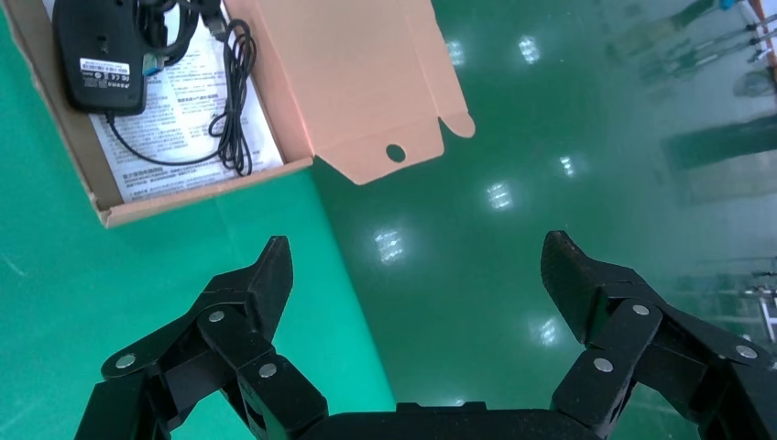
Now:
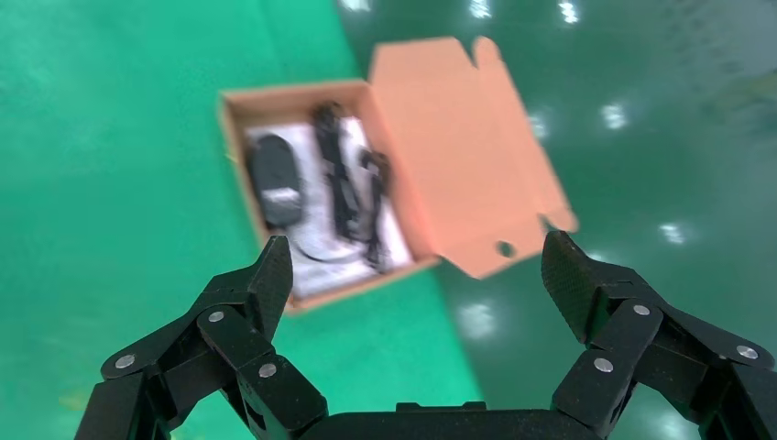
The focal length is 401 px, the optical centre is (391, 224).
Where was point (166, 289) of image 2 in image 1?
out of view
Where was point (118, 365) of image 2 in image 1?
on the gripper
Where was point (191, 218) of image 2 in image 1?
out of view
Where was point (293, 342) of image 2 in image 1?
[114, 255]
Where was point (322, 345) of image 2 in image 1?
[155, 259]
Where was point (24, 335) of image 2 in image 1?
out of view
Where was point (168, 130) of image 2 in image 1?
out of view
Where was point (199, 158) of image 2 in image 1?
out of view
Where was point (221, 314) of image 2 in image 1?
on the gripper
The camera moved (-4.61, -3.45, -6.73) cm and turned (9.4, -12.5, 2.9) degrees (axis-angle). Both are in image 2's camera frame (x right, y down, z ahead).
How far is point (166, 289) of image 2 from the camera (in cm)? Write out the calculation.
Same point in image 1: out of view, so can't triangulate
Depth by eye ~ 38.9 cm
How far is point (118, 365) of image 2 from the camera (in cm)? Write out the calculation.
Same point in image 1: it moves with the camera, so can't triangulate
Depth by eye ~ 8.5 cm
